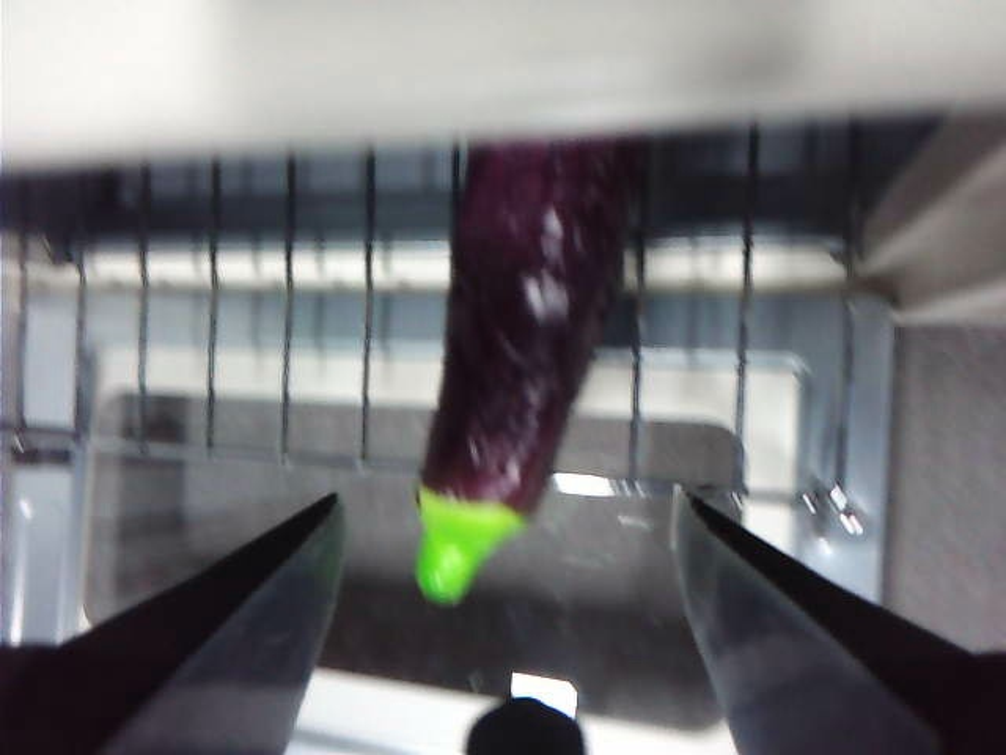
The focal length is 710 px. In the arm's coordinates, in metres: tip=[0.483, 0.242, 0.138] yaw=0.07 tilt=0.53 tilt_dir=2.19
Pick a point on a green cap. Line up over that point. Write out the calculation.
Green cap: pixel (466, 527)
Spot straight below the gripper: (604, 478)
Error right in the image ~ -0.022 m
Error up in the image ~ -0.009 m
Image right, in the arm's axes = (cos(yaw), sin(yaw)) = (cos(0.07), sin(0.07)) = (0.998, 0.070)
Image up, in the arm's axes = (-sin(yaw), cos(yaw)) = (-0.070, 0.998)
Move = error right * image right + error up * image up = -0.022 * (0.998, 0.070) + (-0.009) * (-0.070, 0.998) = (-0.021, -0.011) m
Target = tip + move = (0.483, 0.242) + (-0.021, -0.011) = (0.462, 0.231) m
Length of the move = sqrt((-0.021)**2 + (-0.011)**2) = 0.024 m
Lined up before moving (within 0.02 m)? 0.024 >= 0.02, so no
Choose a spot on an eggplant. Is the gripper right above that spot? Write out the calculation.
Eggplant: pixel (543, 211)
Spot straight below the gripper: (604, 478)
Error right in the image ~ -0.001 m
Error up in the image ~ 0.065 m
Image right, in the arm's axes = (cos(yaw), sin(yaw)) = (cos(0.07), sin(0.07)) = (0.998, 0.070)
Image up, in the arm's axes = (-sin(yaw), cos(yaw)) = (-0.070, 0.998)
Move = error right * image right + error up * image up = -0.001 * (0.998, 0.070) + 0.065 * (-0.070, 0.998) = (-0.006, 0.065) m
Target = tip + move = (0.483, 0.242) + (-0.006, 0.065) = (0.477, 0.307) m
Length of the move = sqrt((-0.006)**2 + 0.065**2) = 0.065 m
Lined up (within 0.02 m)? 0.065 >= 0.02, so no
